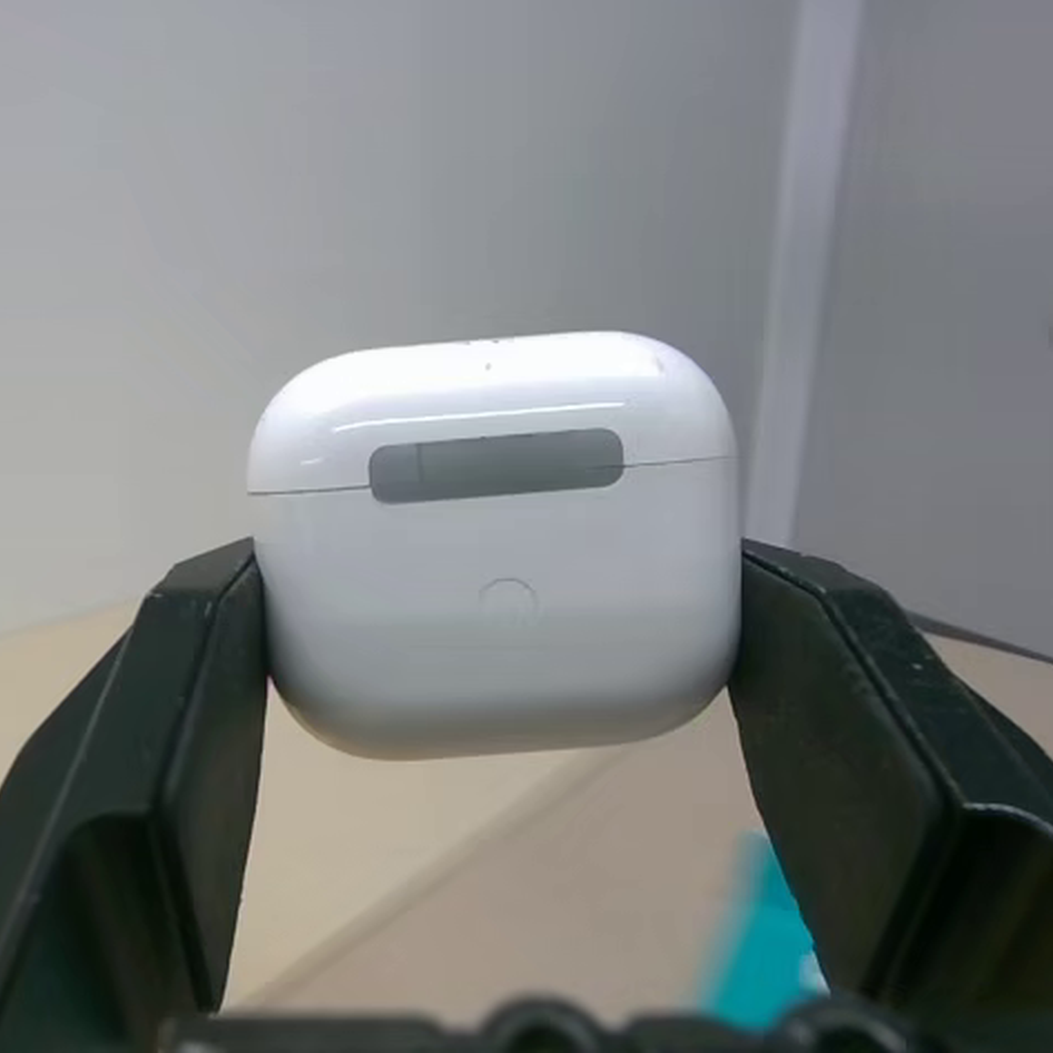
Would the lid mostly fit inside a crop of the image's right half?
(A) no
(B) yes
A
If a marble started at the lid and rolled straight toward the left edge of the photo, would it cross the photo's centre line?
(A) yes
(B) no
B
